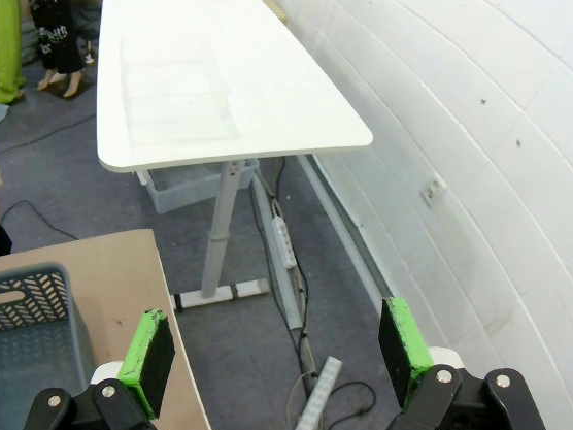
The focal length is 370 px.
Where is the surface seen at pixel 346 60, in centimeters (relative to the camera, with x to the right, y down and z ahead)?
(27.9, -71.9, 164.6)

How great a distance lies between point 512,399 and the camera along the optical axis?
3.04 inches

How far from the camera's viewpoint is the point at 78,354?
11.72 inches

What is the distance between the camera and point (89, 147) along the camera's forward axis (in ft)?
5.93

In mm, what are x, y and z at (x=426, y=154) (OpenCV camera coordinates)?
(507, -225, 1305)

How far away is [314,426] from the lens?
1.20 meters

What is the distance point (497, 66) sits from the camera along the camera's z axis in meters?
0.95

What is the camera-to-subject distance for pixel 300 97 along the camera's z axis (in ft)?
2.88

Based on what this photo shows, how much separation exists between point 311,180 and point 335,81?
53.1 centimetres

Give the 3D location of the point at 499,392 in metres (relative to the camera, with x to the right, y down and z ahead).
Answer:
(0.056, 0.046, 0.080)

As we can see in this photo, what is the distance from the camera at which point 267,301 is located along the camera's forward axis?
1512 mm

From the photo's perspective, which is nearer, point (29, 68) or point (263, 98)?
point (263, 98)

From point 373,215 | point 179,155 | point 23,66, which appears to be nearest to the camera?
point 179,155

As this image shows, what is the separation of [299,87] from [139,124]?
0.41 metres

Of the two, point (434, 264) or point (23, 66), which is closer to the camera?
point (434, 264)

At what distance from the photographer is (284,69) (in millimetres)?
949

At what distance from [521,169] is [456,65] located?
1.342ft

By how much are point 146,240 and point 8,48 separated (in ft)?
6.93

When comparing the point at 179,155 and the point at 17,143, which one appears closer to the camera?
the point at 179,155

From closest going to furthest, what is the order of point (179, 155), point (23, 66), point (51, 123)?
point (179, 155) → point (51, 123) → point (23, 66)

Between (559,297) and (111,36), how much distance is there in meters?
1.47

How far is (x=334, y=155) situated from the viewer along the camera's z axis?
1.88m

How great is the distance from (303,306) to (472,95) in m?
1.04
